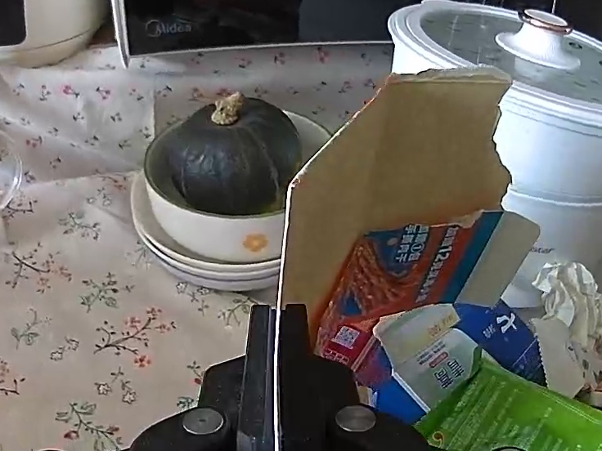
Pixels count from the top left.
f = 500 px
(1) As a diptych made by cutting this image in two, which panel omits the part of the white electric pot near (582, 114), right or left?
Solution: left
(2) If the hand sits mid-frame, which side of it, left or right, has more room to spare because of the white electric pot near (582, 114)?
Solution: left
